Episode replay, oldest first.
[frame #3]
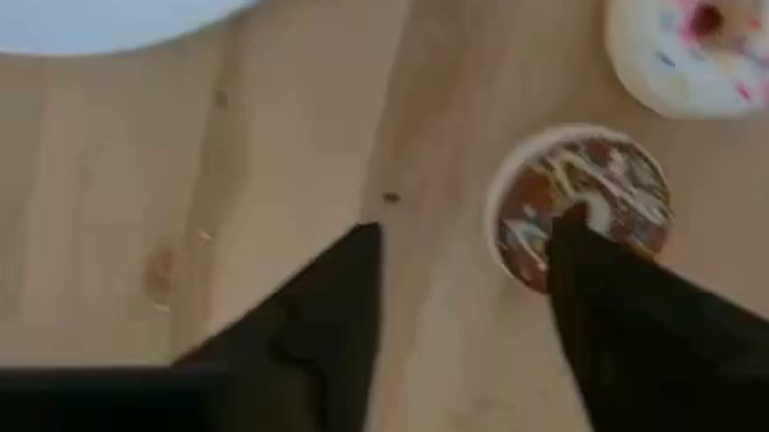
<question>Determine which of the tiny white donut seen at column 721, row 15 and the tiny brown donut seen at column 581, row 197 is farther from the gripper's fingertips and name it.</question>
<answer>the tiny white donut</answer>
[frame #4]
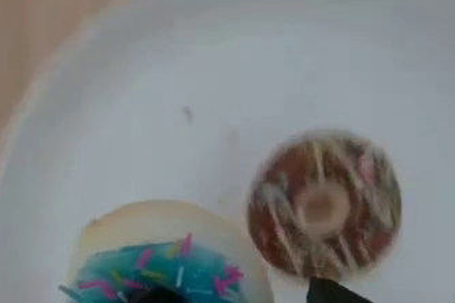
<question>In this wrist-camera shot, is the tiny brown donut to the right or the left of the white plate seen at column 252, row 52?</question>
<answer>right</answer>
